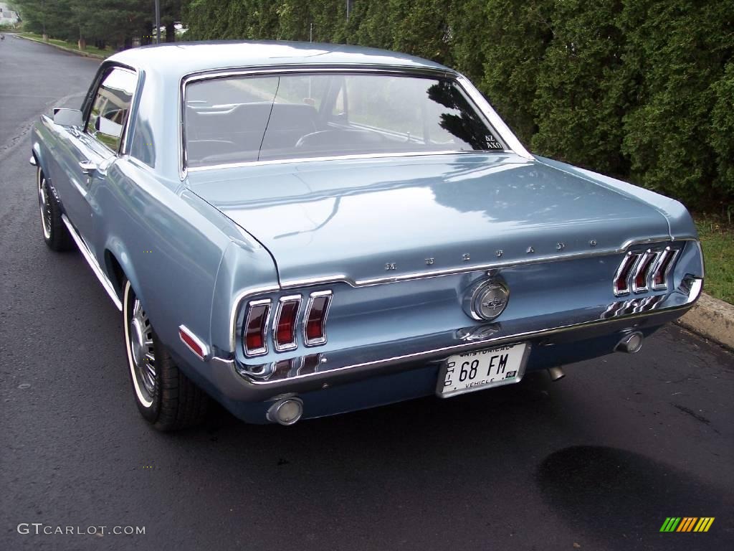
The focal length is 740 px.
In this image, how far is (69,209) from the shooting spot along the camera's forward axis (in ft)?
15.3

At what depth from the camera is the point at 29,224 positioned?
689 centimetres

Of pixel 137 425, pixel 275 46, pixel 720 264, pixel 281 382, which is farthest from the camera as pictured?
pixel 720 264

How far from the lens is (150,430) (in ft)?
10.8

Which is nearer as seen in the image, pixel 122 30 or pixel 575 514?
pixel 575 514

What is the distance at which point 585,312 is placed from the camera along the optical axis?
288 cm

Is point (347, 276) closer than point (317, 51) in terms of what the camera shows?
Yes

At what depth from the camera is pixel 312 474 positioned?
9.91ft

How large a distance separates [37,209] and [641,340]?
6.38 metres

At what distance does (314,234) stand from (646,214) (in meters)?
1.45

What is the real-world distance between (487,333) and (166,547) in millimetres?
1344

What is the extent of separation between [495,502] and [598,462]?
0.57 metres

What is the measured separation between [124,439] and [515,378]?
5.57 ft

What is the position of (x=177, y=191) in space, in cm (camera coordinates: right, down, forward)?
(-75, -33, 294)

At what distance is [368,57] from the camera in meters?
3.99

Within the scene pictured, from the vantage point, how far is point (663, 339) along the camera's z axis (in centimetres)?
460

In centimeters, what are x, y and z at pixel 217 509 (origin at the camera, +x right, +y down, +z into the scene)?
(-56, 87, 277)

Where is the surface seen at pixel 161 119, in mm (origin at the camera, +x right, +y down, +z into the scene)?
(-918, -697, 3312)

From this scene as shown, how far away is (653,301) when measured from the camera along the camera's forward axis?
10.1 ft

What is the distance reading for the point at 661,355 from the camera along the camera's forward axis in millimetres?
4355

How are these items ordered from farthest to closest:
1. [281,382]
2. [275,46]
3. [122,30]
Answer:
[122,30], [275,46], [281,382]

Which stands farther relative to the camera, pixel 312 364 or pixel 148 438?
pixel 148 438

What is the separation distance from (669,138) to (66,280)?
16.7ft
